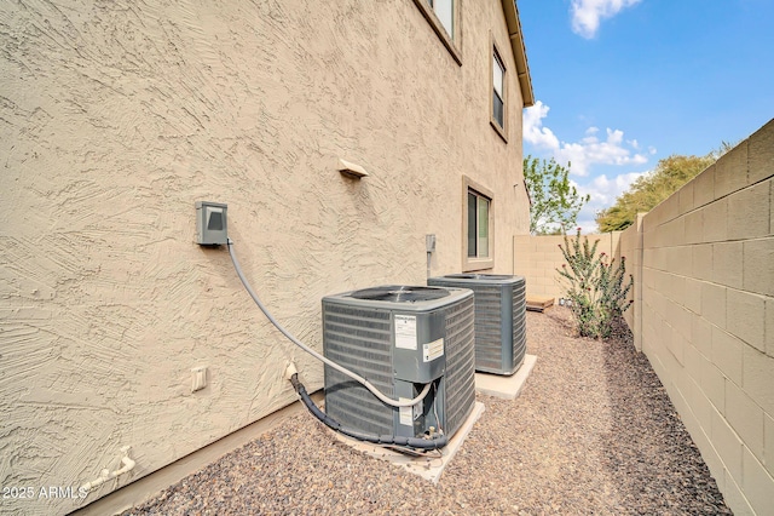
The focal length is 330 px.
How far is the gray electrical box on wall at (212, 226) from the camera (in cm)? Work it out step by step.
Edge pixels: (212, 201), (212, 246)
Physical span ≈ 26.2 cm
Span in the image = 246 − 201 = 45 px
Distance = focal length × physical span / span in the image = 330 × 26.2 / 45 = 192.1 cm
